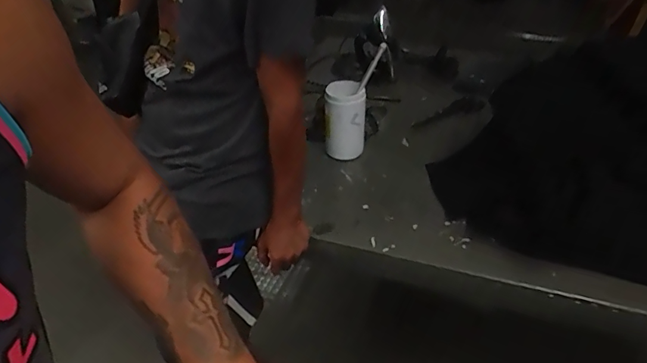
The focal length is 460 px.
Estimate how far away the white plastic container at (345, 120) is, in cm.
110.0
